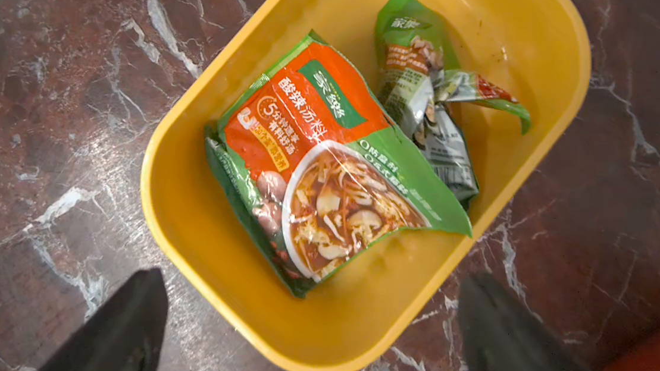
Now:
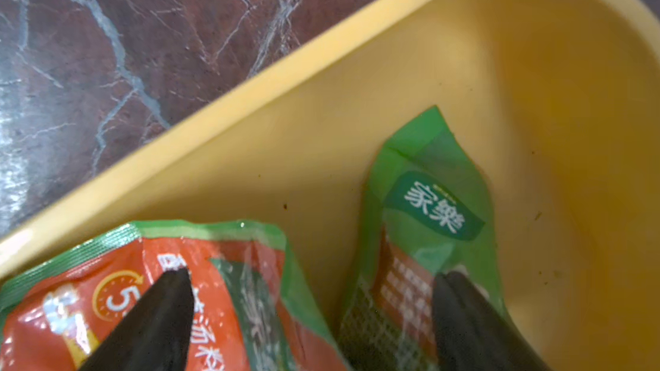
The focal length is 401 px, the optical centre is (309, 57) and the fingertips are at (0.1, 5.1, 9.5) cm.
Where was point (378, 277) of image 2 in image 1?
[385, 58]
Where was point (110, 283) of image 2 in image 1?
[262, 102]
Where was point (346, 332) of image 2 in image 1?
[382, 90]
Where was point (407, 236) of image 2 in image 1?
[395, 37]
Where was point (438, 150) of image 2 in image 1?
[410, 6]
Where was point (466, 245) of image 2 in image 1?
[421, 30]
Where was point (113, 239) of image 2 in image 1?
[259, 84]
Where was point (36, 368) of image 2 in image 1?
[243, 143]
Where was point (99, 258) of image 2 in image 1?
[255, 93]
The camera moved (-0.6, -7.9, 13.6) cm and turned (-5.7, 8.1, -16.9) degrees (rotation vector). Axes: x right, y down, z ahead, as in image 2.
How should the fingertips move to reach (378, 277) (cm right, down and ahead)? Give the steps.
Same point in image 1: (385, 58)
Lens distortion: small
Without the rotation = (385, 58) rotated by (5.7, -8.1, 16.9) degrees = (331, 32)
Shift in y = 32 - 277 = -245 px
Pixels from centre = 32 - 57 = -25 px
Depth = (focal length * move down - pixels from centre * move ahead) / shift = (401 * (-7.9) - (-25) * 13.6) / (-245) = (-3167.9 - (-340)) / (-245) = -2827.9 / (-245) = 11.5 cm
Right of the camera ~ 2.0 cm
Down from the camera ~ 5.8 cm
From the fingertips = (right, down, depth) - fingertips = (2.0, 5.8, 11.5) - (0.1, 5.1, 9.5) = (1.9, 0.7, 2.0) cm
Would closing now pinch that exact spot? maybe
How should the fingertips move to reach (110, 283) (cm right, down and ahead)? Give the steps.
Same point in image 1: (262, 102)
Lens distortion: small
Without the rotation = (262, 102) rotated by (5.7, -8.1, 16.9) degrees = (199, 39)
Shift in y = 39 - 283 = -244 px
Pixels from centre = 39 - 57 = -18 px
Depth = (focal length * move down - pixels from centre * move ahead) / shift = (401 * (-7.9) - (-18) * 13.6) / (-244) = (-3167.9 - (-244.8)) / (-244) = -2923.1 / (-244) = 12.0 cm
Right of the camera ~ -6.0 cm
Down from the camera ~ 6.3 cm
From the fingertips = (right, down, depth) - fingertips = (-6.0, 6.3, 12.0) - (0.1, 5.1, 9.5) = (-6.1, 1.2, 2.5) cm
Would closing now pinch that exact spot? no
